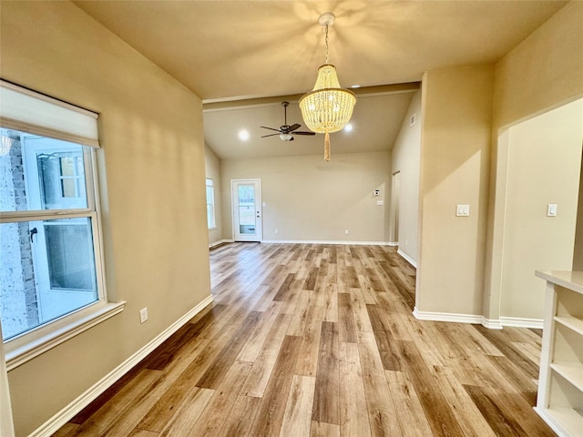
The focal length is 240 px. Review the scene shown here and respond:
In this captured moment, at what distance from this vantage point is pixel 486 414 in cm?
145

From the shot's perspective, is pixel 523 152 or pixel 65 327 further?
pixel 523 152

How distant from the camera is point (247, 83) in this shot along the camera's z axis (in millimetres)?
2592

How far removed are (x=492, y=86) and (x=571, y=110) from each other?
71 centimetres

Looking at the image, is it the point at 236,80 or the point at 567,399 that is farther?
the point at 236,80

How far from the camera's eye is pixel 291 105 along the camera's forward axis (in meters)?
5.01

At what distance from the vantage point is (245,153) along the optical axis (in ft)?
23.4

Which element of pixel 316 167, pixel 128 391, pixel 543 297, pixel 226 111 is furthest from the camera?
pixel 316 167

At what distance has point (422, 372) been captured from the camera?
1.81 metres

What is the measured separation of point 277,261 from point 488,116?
4.12 meters

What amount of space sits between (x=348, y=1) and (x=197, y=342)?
9.59 feet

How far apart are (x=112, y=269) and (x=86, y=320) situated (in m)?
0.37

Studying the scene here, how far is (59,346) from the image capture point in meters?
1.42

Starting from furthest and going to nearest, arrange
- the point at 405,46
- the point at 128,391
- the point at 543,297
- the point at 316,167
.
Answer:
1. the point at 316,167
2. the point at 543,297
3. the point at 405,46
4. the point at 128,391

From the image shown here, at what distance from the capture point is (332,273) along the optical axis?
4309 millimetres

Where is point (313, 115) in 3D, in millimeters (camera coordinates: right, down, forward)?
(161, -746, 1729)

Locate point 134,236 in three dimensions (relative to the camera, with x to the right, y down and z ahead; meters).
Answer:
(-1.28, 0.15, 1.96)

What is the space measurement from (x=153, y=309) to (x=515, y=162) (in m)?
3.70

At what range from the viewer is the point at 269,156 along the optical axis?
7.21 m

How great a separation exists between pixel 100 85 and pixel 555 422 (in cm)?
354

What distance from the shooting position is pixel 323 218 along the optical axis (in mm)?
7172

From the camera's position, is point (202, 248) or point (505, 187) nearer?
point (505, 187)

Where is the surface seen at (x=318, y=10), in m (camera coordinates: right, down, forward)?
(0.18, -1.39, 1.60)
